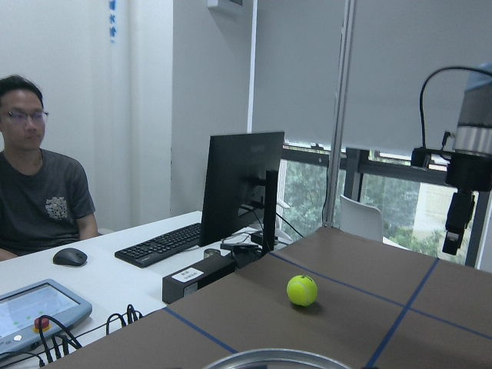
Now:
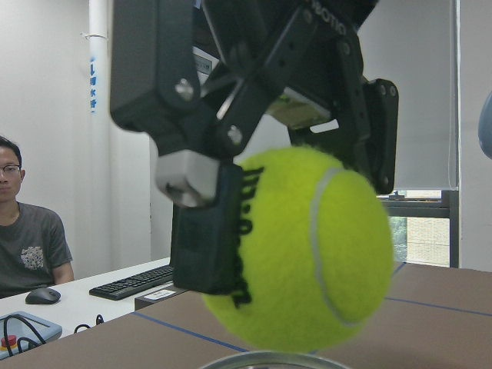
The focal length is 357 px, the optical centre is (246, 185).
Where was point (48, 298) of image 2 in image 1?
[75, 260]
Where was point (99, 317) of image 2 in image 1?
[130, 306]
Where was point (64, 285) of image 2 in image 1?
[90, 242]
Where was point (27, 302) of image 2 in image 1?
[54, 262]
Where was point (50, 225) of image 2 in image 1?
[73, 175]
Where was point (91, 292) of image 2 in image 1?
[116, 255]
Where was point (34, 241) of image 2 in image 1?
[58, 191]
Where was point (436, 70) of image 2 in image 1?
out of view
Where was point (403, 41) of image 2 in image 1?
out of view
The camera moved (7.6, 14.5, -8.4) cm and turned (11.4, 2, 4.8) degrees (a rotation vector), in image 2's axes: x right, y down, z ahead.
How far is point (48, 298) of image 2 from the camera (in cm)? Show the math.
Match in image 1: (75, 260)
Lens distortion: small
With the camera's turn undone = (75, 260) rotated by (-11.4, -2, -4.8) degrees = (57, 357)
Parallax in y = 357 − 298 = 59 px
Pixels from centre = 357 − 185 = 172 px
Depth = (focal length × move down − pixels from centre × move ahead) ÷ parallax = (357 × 14.5 − 172 × (-8.4)) ÷ 59 = (5176.5 − (-1444.8)) ÷ 59 = 6621.3 ÷ 59 = 112.2 cm
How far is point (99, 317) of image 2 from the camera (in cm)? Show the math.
Match in image 1: (130, 306)
Lens distortion: small
With the camera's turn undone = (130, 306) rotated by (-11.4, -2, -4.8) degrees = (119, 406)
Parallax in y = 406 − 317 = 89 px
Pixels from centre = 406 − 185 = 221 px
Depth = (focal length × move down − pixels from centre × move ahead) ÷ parallax = (357 × 14.5 − 221 × (-8.4)) ÷ 89 = (5176.5 − (-1856.4)) ÷ 89 = 7032.9 ÷ 89 = 79.0 cm
